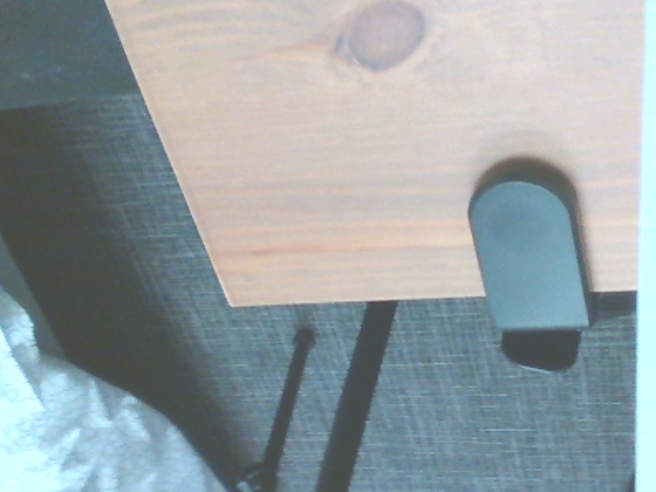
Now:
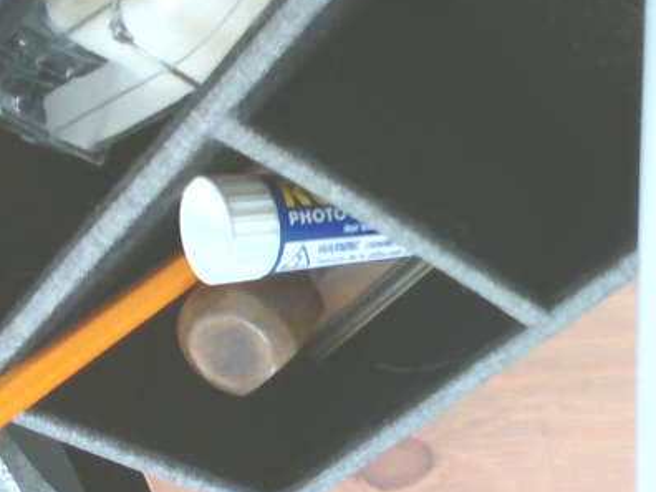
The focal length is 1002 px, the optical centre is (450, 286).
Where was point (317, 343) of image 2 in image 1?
out of view
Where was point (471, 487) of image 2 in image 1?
[462, 58]
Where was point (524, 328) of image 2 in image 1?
out of view
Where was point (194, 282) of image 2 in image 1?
out of view
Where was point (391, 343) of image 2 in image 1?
out of view
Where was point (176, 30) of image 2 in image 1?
out of view
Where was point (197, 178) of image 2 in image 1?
out of view
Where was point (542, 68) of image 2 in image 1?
out of view
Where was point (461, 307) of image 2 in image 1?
out of view
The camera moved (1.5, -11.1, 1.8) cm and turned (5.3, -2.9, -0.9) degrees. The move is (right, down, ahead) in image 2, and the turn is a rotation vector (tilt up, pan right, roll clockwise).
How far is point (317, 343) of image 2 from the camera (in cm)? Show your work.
Match in image 1: out of view, so can't triangulate
Estimated depth ~ 27.4 cm
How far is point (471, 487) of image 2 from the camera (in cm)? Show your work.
Match in image 1: (462, 58)
Lens distortion: small
With the camera's turn undone = (462, 58) rotated by (-5.3, 2.9, 0.9) degrees = (515, 154)
Parallax in y = 154 - 487 = -333 px
Pixels from centre = 154 - 286 = -132 px
Depth = (focal length * move down - pixels from centre * move ahead) / parallax = (1002 * (-11.1) - (-132) * 1.8) / (-333) = (-11122.2 - (-237.6)) / (-333) = -10884.6 / (-333) = 32.7 cm
